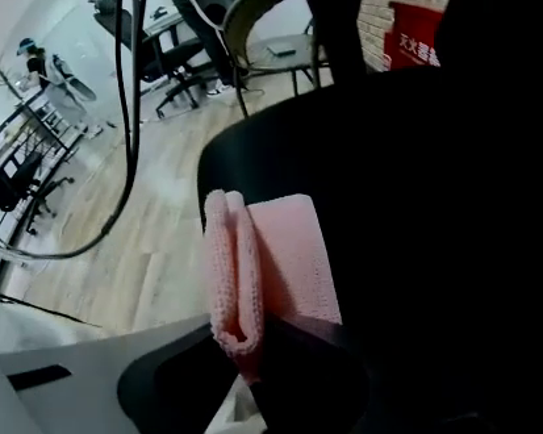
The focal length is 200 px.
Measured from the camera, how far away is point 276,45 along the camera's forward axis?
0.639 metres

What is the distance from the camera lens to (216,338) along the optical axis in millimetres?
78

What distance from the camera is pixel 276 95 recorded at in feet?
4.009

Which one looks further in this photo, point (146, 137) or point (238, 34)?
point (146, 137)

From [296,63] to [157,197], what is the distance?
2.849ft

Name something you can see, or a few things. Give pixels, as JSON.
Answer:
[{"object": "pink cloth", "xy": [271, 259]}, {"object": "dark chair seat", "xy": [455, 241]}]

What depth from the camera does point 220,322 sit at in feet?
0.264

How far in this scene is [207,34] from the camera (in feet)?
3.425

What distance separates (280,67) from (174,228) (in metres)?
0.737

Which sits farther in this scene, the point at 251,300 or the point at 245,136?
the point at 245,136

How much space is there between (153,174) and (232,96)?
85.1cm

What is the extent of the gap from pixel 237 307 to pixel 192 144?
48.30 inches

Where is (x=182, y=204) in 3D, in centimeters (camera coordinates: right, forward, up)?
(-41.3, 85.7, 5.6)

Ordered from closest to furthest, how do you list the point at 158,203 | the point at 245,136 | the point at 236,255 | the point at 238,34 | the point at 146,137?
the point at 236,255 → the point at 245,136 → the point at 238,34 → the point at 158,203 → the point at 146,137

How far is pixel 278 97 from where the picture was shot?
1199 millimetres

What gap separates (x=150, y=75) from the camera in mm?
1163

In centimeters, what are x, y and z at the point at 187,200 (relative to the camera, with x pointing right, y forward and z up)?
(-38.8, 86.1, 7.5)

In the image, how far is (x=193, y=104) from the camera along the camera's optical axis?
137.5cm
